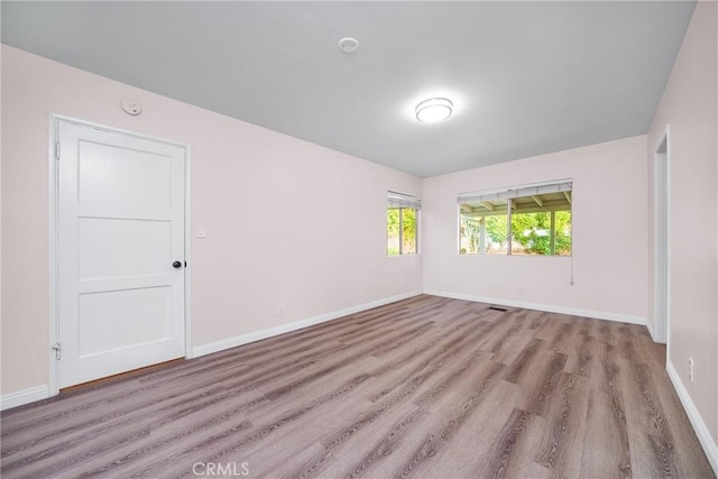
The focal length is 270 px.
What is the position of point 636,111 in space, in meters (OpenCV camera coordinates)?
(3.03, -1.39, 2.96)

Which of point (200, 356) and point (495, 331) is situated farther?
point (495, 331)

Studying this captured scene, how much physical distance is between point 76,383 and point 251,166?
2.49m

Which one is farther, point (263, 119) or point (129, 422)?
point (263, 119)

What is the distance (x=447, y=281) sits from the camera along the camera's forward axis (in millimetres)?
5559

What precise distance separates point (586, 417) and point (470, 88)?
106 inches

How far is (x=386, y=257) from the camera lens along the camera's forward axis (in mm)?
5098

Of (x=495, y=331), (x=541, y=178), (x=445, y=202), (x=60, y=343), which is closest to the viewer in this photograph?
(x=60, y=343)

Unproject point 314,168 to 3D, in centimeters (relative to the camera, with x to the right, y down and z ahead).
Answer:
(-64, -101, 389)

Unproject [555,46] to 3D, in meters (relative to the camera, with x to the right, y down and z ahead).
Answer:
(1.43, -1.40, 1.96)

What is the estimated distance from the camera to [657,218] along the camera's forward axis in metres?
3.05

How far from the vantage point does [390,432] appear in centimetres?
166

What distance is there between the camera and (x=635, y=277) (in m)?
3.72

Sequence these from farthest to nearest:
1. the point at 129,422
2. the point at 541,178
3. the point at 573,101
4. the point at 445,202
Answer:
the point at 445,202 → the point at 541,178 → the point at 573,101 → the point at 129,422

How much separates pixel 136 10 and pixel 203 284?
2231 mm

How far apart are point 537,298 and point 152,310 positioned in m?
5.31

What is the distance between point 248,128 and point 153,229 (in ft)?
4.93

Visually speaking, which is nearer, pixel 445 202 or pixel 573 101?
pixel 573 101

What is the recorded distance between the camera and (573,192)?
4.15 metres

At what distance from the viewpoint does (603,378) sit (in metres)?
2.25

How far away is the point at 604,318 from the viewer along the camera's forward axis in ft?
12.8

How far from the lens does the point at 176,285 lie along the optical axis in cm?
271

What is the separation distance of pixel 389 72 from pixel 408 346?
2.70 metres
